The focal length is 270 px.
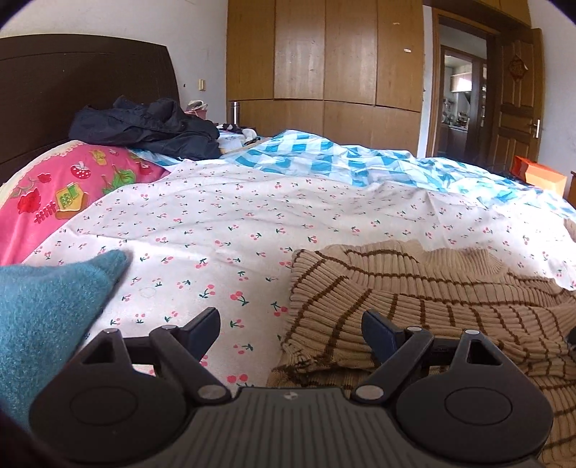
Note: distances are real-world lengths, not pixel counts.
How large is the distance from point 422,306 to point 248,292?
0.15m

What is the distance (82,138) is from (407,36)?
91.88 inches

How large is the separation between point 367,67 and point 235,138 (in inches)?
57.51

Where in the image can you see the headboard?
(83, 79)

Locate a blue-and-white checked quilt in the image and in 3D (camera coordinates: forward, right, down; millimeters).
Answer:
(342,158), at (800, 165, -286)

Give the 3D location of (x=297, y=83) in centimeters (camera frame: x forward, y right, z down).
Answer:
(190.4, 6.0, -137.0)

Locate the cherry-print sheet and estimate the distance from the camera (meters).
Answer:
(234, 223), 0.341 meters

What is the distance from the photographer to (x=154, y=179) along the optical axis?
56.6 centimetres

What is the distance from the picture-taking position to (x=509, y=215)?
1.534 feet

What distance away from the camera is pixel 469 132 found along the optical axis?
320.8cm

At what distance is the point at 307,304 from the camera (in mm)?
199

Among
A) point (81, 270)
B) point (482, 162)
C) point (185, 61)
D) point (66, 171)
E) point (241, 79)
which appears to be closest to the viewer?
point (81, 270)

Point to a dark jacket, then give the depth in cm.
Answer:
(148, 126), 57.2 cm

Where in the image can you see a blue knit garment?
[47,306]

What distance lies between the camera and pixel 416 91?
1.76 meters

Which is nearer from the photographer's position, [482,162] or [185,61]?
[185,61]

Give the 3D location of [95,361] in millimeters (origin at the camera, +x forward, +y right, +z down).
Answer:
(68, -67, 38)

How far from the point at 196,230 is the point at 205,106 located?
53.80 inches

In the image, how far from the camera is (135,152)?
608 millimetres

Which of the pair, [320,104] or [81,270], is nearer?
[81,270]

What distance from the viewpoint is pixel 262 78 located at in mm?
1926

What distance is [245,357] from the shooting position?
0.18 m

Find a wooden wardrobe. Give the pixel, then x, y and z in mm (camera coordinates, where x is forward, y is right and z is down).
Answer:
(324, 65), at (1790, 278, -1496)
